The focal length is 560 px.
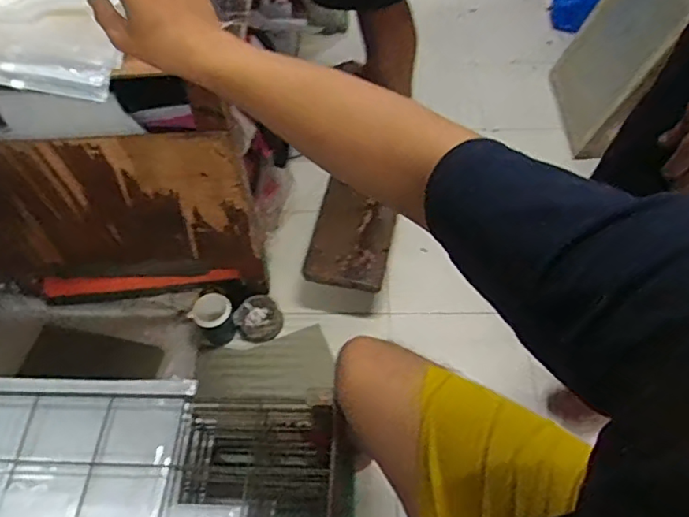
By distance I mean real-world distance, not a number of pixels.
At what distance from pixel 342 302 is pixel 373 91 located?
0.868 m

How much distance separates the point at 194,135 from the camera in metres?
0.877

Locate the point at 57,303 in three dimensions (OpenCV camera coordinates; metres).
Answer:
(-0.635, 0.100, 1.250)

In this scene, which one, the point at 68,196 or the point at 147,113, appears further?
the point at 68,196

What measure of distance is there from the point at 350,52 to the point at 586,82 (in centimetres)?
63.9

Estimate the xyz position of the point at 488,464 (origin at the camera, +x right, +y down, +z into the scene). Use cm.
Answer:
(14.0, 20.0, 54.7)

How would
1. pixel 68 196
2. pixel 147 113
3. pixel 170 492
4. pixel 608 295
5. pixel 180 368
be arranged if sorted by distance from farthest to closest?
1. pixel 180 368
2. pixel 68 196
3. pixel 147 113
4. pixel 170 492
5. pixel 608 295

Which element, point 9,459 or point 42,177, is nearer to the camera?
point 9,459

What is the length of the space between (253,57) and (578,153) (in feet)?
3.926

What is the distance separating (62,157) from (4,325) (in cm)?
52.4

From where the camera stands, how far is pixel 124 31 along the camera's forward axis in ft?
1.514

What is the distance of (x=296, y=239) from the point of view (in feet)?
4.252

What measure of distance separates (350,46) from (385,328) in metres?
0.830

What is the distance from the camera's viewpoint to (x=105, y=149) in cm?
90.9

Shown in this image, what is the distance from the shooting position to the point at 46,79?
56.8 cm

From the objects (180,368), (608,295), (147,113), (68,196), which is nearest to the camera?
(608,295)

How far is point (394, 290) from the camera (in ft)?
3.981

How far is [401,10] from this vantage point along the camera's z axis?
1.250m

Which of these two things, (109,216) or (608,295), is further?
(109,216)

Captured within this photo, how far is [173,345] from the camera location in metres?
1.204

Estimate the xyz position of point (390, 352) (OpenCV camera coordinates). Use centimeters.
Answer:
(5.5, 11.3, 67.8)

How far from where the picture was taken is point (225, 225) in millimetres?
1071

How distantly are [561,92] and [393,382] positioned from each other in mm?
1128
